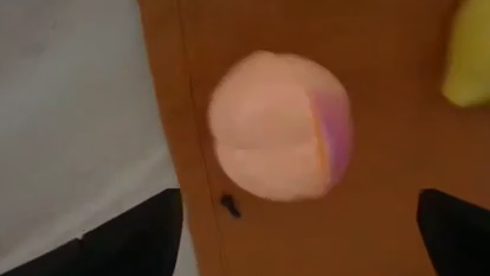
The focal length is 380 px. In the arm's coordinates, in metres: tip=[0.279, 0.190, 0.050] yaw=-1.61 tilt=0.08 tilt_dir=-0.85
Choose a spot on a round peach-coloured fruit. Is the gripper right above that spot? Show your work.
Round peach-coloured fruit: at (279, 116)
Spot straight below the gripper: (295, 185)
Error right in the image ≈ -0.005 m
Error up in the image ≈ 0.024 m
Image right, in the arm's axes = (cos(yaw), sin(yaw)) = (cos(-1.61), sin(-1.61)) = (-0.039, -0.999)
Image up, in the arm's axes = (-sin(yaw), cos(yaw)) = (0.999, -0.039)
Move = error right × image right + error up × image up = -0.005 × (-0.039, -0.999) + 0.024 × (0.999, -0.039) = (0.024, 0.004) m
New position = tip + move = (0.279, 0.190) + (0.024, 0.004) = (0.303, 0.194) m
Distance to move = √(0.024² + 0.004²) = 0.024 m
Lined up (within 0.02 m)? 0.024 ≥ 0.02, so no
